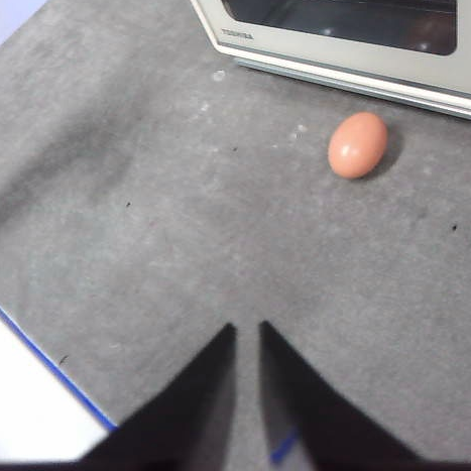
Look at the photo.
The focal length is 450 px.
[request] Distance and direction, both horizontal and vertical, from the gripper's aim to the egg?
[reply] right by 87 mm, up by 5 mm
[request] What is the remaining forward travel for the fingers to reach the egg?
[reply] 254 mm
